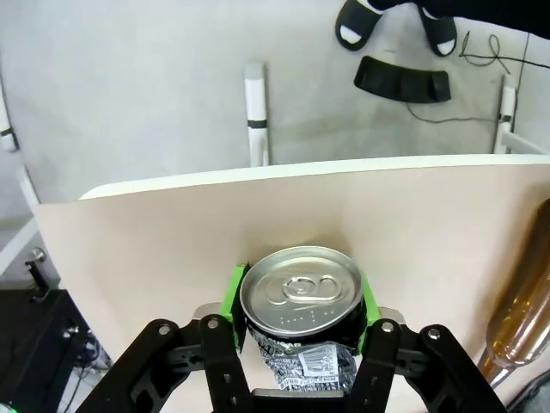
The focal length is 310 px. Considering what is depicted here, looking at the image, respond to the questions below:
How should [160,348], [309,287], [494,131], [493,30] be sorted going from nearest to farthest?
[160,348] → [309,287] → [493,30] → [494,131]

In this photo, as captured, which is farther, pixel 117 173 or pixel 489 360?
pixel 117 173

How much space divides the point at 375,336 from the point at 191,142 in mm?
1041

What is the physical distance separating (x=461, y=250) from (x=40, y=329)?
1522 millimetres

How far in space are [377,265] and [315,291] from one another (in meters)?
0.047

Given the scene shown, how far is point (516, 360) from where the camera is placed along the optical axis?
15.4cm

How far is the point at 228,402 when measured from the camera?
7.4 centimetres

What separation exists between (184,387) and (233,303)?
145 mm

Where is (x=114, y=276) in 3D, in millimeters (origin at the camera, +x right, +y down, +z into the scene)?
(-89, 37, 156)

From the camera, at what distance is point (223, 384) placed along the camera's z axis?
3.11 inches

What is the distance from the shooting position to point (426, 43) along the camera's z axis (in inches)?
35.41

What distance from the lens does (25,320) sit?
3.469 ft

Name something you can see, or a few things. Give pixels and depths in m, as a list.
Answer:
- can (300, 295): 0.126 m

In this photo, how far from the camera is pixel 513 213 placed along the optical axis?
0.145 m

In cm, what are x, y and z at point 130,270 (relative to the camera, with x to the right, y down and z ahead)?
(-7.8, 3.2, 15.4)

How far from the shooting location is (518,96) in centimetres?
97.2

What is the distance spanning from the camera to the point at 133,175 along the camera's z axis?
108.8 centimetres

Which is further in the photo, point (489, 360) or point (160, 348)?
point (489, 360)
